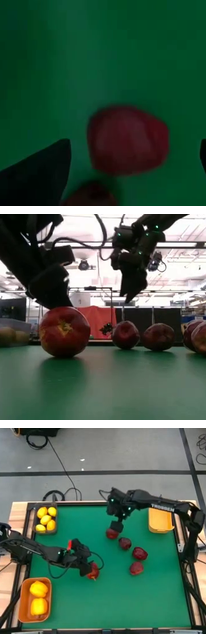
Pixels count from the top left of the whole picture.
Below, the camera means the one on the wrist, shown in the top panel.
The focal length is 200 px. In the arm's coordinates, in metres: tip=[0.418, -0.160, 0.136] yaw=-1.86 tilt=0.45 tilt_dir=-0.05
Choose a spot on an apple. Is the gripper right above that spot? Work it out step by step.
Apple: pixel (127, 140)
Where the gripper would land: (139, 138)
Gap right in the image ≈ -0.013 m
Gap up in the image ≈ -0.003 m
Image right, in the arm's axes = (cos(yaw), sin(yaw)) = (cos(-1.86), sin(-1.86)) = (-0.285, -0.958)
Image up, in the arm's axes = (-sin(yaw), cos(yaw)) = (0.958, -0.285)
Move = gap right × image right + gap up × image up = -0.013 × (-0.285, -0.958) + (-0.003) × (0.958, -0.285) = (0.001, 0.013) m
Target = tip + move = (0.418, -0.160) + (0.001, 0.013) = (0.419, -0.147) m
Distance to move = √(0.001² + 0.013²) = 0.013 m
Lined up (within 0.02 m)? 0.013 < 0.02, so yes
